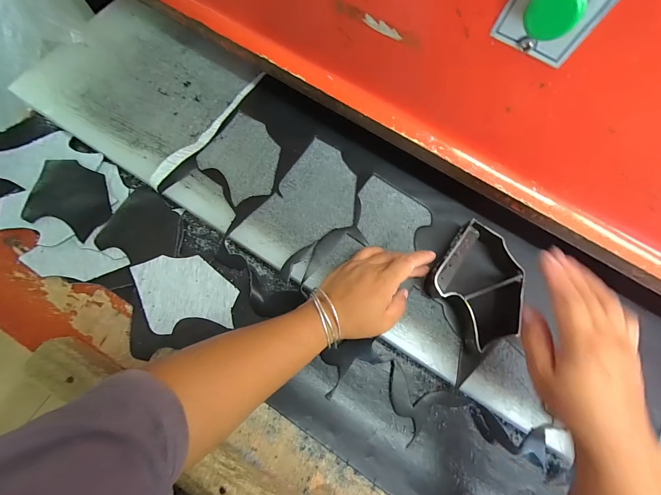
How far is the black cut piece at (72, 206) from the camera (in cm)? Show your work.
Edge pixels: (35, 184), (111, 216)
Actual size ≈ 11.3 cm
Size in pixels = sqrt((111 - 35)^2 + (216 - 184)^2) = 82 px
Focal length ≈ 300 px
Depth = focal length * actual size / size in pixels = 300 * 11.3 / 82 = 41.3 cm
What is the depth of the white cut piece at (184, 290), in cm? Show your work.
Edge pixels: (138, 294), (239, 294)
Actual size ≈ 13.1 cm
Size in pixels = 239 - 138 = 101 px
Depth = focal length * actual size / size in pixels = 300 * 13.1 / 101 = 38.9 cm
